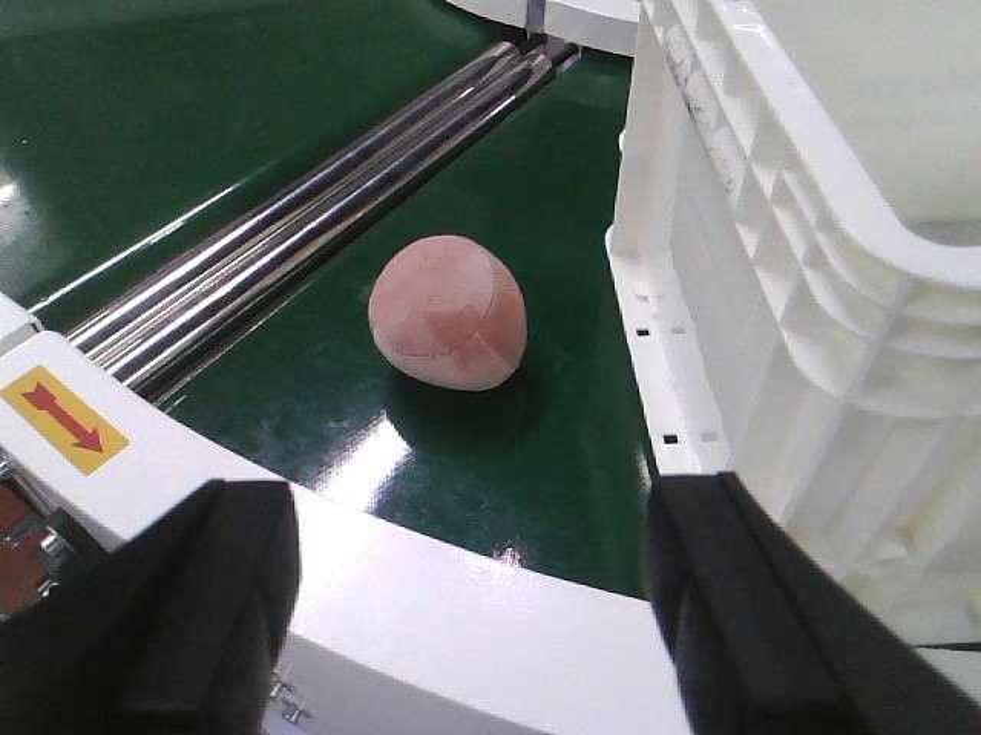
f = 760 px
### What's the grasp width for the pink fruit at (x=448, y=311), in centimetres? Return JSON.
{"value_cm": 8.4}

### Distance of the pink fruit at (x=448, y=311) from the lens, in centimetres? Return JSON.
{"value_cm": 38.6}

